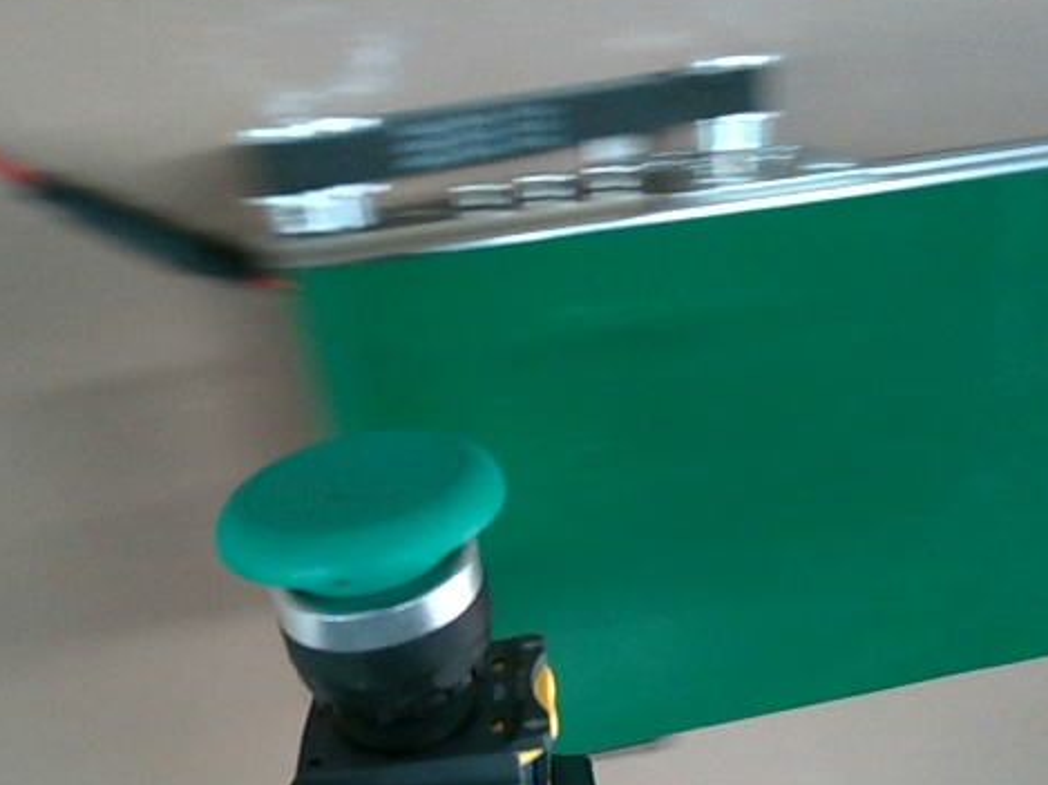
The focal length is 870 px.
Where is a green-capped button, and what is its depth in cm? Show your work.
Pixel: (356, 513)
Endpoints: (222, 514), (497, 514)
Size in pixels = 497 - 222 = 275 px
Actual size ≈ 3.7 cm
Depth = focal length · actual size / size in pixels = 870 · 3.7 / 275 = 11.7 cm
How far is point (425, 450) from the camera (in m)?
0.129
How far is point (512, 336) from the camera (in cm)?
19.2
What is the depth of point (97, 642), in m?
0.290
